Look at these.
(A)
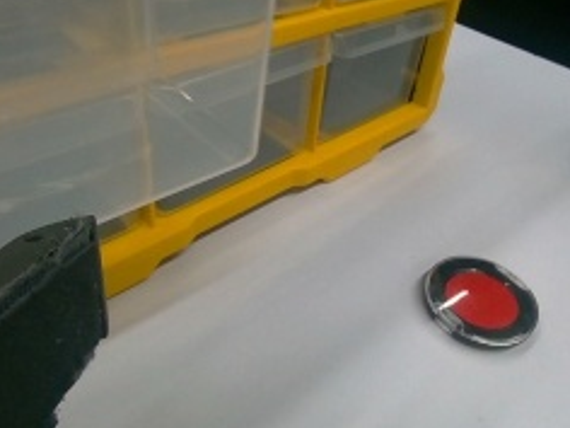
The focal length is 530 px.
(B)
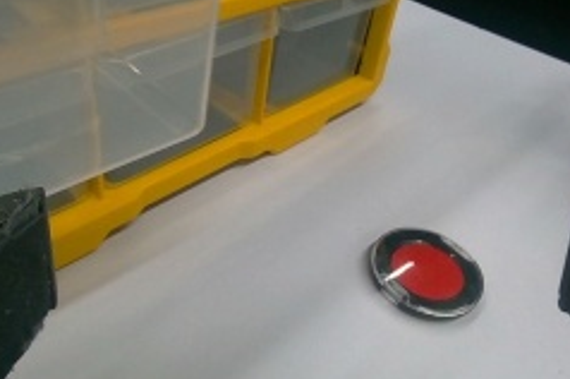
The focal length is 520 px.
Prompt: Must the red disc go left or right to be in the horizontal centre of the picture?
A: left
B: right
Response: A

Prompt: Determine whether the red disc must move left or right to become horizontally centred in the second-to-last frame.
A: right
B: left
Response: B

